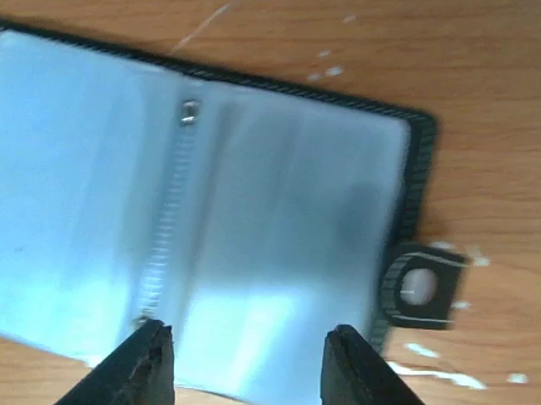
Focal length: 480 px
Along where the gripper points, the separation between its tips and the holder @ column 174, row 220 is 5.6 cm.
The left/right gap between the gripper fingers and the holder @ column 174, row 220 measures 2.5 cm to the left.
